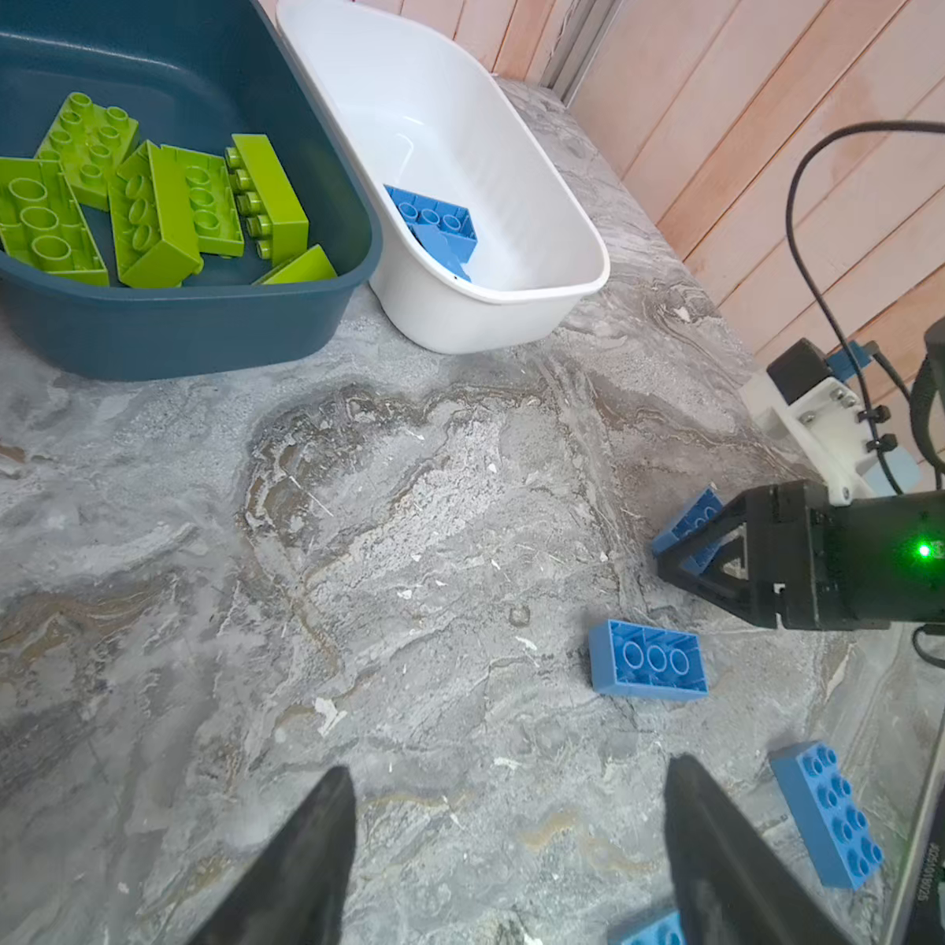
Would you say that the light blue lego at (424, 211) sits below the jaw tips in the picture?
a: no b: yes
a

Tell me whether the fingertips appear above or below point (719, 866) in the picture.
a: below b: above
b

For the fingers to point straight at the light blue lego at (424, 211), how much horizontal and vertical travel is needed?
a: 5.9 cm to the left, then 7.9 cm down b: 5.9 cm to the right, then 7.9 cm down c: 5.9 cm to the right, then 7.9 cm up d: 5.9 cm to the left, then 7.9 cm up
d

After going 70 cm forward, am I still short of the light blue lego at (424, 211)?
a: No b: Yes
a

